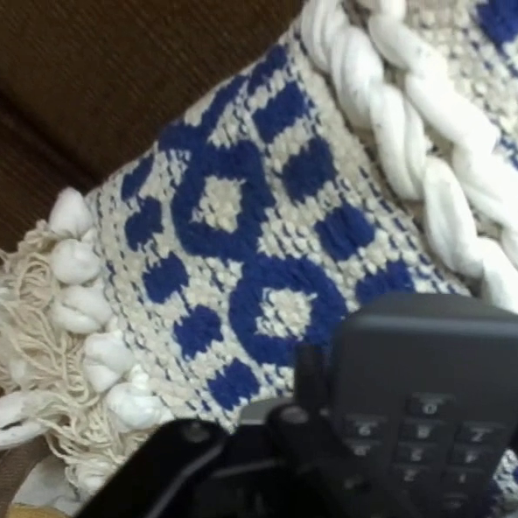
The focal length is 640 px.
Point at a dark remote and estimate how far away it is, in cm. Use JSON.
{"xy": [439, 357], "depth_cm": 13.3}
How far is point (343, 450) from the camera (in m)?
0.109
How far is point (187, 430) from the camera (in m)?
0.117
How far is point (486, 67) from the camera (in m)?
0.167
